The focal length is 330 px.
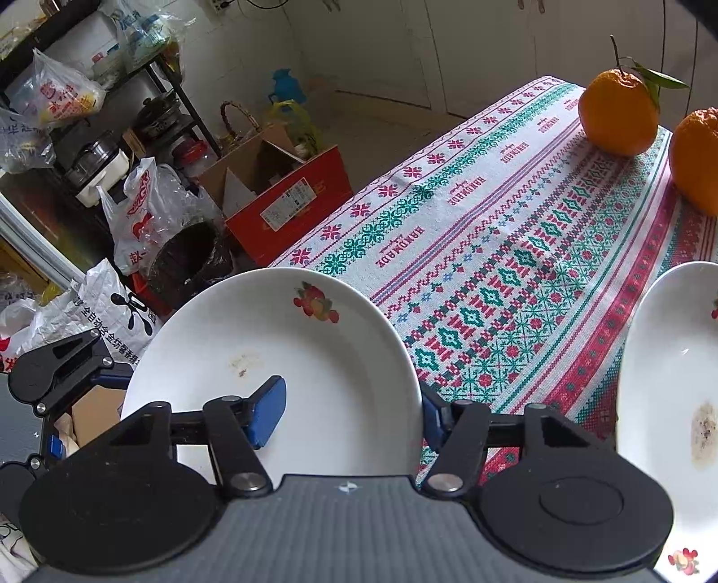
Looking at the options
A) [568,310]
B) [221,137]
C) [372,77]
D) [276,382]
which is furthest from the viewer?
[221,137]

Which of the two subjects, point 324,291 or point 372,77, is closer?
point 324,291

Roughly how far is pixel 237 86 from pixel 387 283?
62.44 inches

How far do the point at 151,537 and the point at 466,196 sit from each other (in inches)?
9.89

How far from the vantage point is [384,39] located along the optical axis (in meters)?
0.971

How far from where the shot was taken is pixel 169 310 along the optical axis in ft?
2.655

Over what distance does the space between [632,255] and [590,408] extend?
11.2 centimetres

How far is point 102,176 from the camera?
85.7 cm

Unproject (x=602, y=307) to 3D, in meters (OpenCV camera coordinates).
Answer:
(0.149, 0.000, 0.153)

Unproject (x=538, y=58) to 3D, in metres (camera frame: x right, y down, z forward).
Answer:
(0.538, -0.704, 0.623)

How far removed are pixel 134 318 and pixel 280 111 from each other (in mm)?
845

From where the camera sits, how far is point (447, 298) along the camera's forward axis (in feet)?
0.619

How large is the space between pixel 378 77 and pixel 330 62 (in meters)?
0.315

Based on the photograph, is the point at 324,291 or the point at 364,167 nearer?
the point at 324,291

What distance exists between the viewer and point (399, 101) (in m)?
1.226

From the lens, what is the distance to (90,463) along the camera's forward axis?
0.167 feet

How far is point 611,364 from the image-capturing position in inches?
5.40

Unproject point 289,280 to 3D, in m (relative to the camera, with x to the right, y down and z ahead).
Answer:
(-0.032, -0.015, 0.181)

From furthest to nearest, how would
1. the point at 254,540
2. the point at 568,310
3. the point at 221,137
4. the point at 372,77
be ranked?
the point at 221,137 > the point at 372,77 > the point at 568,310 > the point at 254,540

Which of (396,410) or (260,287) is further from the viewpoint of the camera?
(260,287)

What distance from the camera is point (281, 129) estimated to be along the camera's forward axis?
882 mm

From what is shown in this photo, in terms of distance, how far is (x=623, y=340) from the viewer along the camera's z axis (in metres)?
0.140

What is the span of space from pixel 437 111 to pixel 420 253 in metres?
1.209
